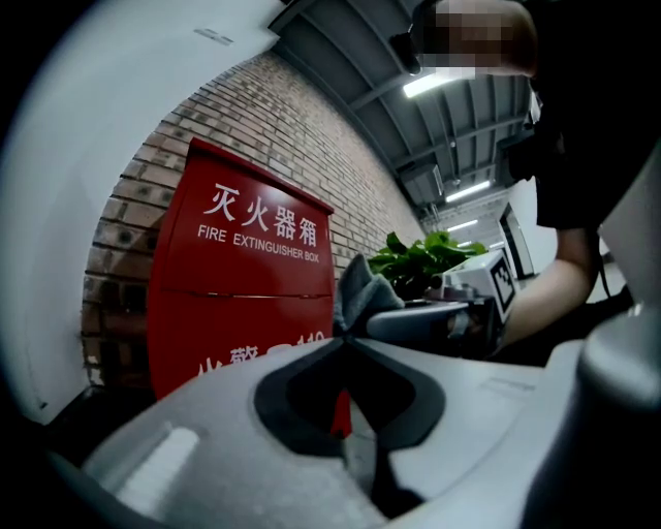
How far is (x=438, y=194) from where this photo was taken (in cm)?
312.1

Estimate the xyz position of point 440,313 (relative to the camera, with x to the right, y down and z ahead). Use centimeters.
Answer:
(8.9, 4.4, 11.6)

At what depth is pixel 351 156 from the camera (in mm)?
1282

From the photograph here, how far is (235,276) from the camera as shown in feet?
0.660

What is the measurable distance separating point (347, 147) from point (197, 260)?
157.6 cm

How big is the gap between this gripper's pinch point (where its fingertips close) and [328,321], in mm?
228

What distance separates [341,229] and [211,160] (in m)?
0.673

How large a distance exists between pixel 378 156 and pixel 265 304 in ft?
9.663

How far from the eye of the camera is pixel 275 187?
0.294 meters

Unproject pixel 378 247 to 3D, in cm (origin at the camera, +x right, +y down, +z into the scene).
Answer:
(31.8, -11.6, 117.4)

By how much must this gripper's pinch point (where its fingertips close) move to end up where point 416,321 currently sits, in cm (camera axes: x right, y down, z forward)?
(5.9, -0.3, 0.9)

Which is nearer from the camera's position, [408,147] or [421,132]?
[421,132]

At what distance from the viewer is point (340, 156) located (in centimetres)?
108.6

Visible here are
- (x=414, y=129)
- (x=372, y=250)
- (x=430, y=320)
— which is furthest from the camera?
(x=414, y=129)

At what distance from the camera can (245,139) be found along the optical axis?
461 mm

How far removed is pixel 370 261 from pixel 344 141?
4.232ft

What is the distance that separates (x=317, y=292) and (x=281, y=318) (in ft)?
0.324

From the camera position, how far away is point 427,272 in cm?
48.9

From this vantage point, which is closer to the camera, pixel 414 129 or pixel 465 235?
pixel 414 129

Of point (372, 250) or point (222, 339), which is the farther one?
point (372, 250)

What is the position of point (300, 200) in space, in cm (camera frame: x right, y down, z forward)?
(-8.6, -14.3, 34.4)

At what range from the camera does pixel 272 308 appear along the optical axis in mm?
234

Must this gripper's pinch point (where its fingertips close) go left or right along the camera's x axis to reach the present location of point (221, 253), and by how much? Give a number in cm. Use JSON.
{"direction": "left", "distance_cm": 17.1}

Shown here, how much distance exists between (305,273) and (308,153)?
786mm

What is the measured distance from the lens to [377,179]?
1760mm

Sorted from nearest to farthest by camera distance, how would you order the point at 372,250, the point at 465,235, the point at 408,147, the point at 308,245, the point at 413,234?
the point at 308,245
the point at 372,250
the point at 408,147
the point at 413,234
the point at 465,235

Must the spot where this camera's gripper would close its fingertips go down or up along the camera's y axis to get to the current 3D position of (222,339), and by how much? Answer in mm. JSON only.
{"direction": "down", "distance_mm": 47}
